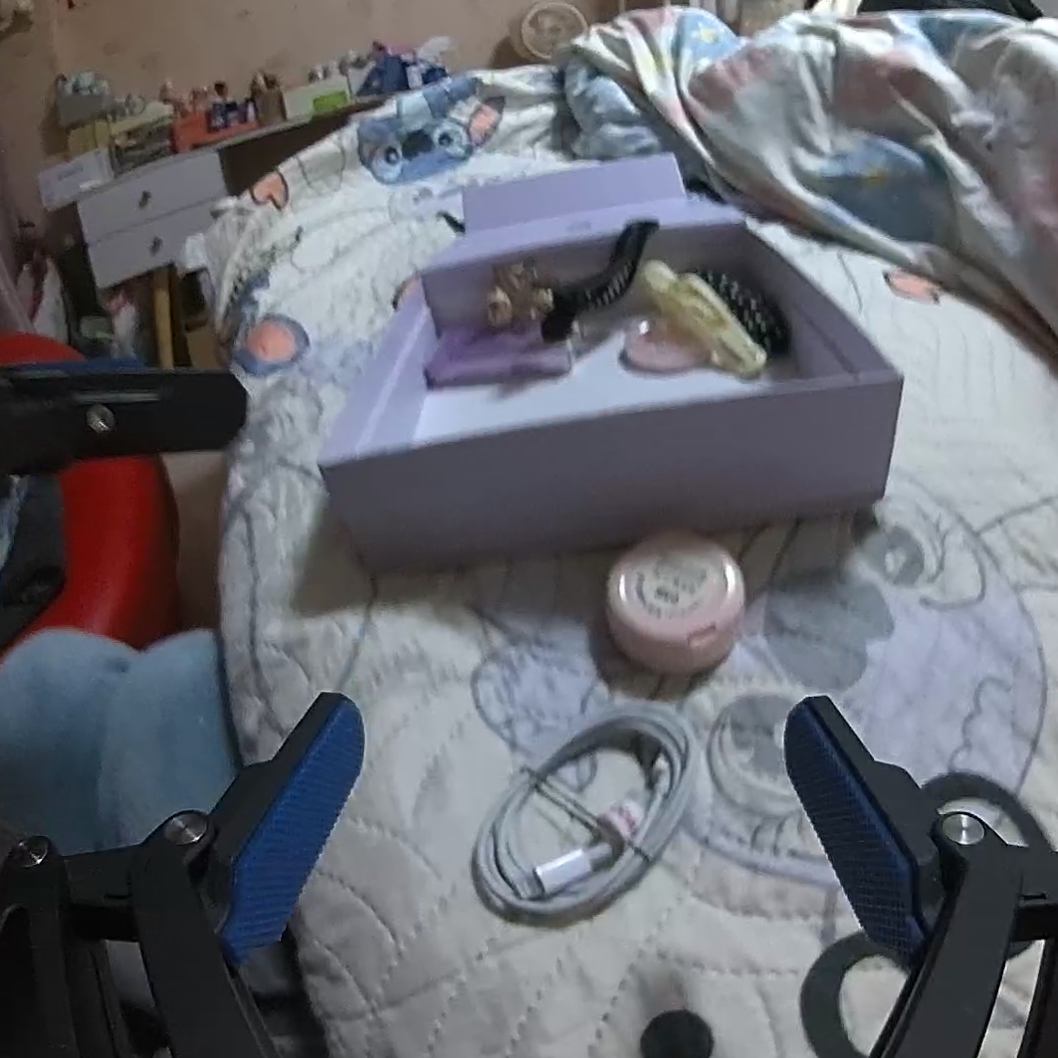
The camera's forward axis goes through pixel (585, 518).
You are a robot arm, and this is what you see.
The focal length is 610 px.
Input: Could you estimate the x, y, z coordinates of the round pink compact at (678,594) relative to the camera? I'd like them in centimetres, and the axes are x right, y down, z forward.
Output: (3.5, 2.2, 20.7)
